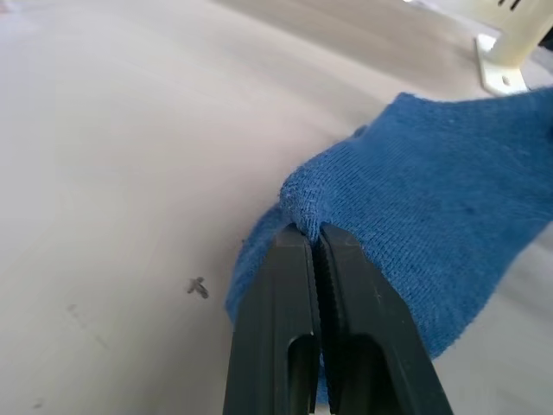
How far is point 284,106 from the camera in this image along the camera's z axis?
197 mm

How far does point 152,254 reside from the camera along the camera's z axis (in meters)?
0.116

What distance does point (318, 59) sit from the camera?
24.5cm

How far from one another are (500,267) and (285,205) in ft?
0.282

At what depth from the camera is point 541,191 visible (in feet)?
0.483

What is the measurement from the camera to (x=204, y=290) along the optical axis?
0.362 ft

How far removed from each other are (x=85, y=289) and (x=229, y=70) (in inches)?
6.15

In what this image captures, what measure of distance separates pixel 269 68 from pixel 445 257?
0.540ft

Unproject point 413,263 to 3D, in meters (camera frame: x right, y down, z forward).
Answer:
(0.043, 0.017, 0.107)

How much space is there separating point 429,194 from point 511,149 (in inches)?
2.31

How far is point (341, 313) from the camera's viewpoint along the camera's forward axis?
2.44 inches

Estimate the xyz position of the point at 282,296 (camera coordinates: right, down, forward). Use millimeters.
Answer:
(1, 17, 64)

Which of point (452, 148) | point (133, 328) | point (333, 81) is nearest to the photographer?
point (133, 328)

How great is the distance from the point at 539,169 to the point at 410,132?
60 mm

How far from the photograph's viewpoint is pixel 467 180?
0.467ft

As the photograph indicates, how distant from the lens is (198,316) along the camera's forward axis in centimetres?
10.4

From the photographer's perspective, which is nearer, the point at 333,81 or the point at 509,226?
the point at 509,226

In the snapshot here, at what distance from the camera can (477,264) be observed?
0.387 feet

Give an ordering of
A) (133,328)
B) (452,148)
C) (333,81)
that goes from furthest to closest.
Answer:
1. (333,81)
2. (452,148)
3. (133,328)

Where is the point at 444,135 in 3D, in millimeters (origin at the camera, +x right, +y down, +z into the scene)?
(77, -34, 155)

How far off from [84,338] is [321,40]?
0.258m

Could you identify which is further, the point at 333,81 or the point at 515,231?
the point at 333,81

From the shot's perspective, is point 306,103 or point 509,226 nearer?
point 509,226
